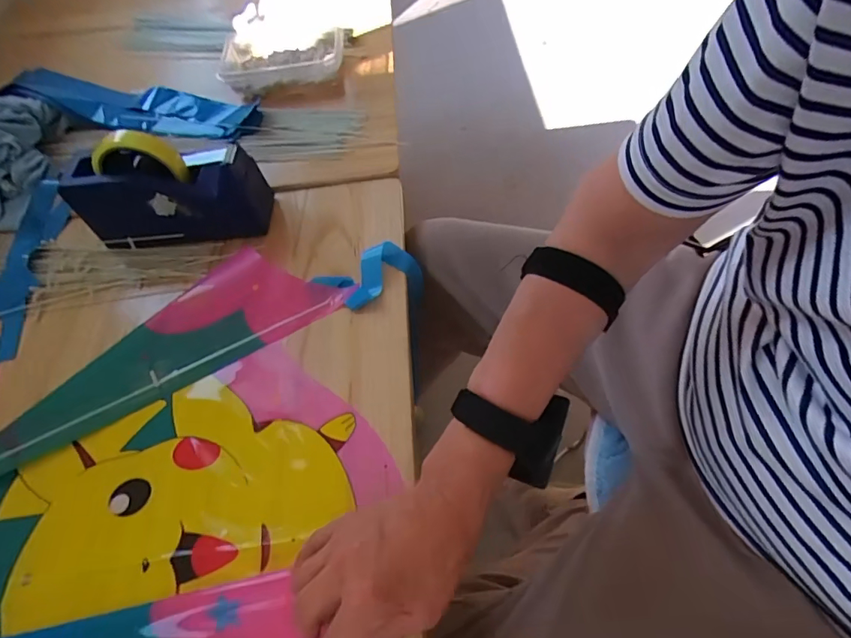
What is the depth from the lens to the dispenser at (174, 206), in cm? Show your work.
Opposite edges: (63, 199), (273, 191)
Actual size across the line of sight ≈ 24.0 cm
Apparent size = sqrt((273 - 63)^2 + (199 - 191)^2) = 210 px
Focal length ≈ 480 px
Distance from the camera = focal length * actual size / apparent size = 480 * 24.0 / 210 = 54.9 cm
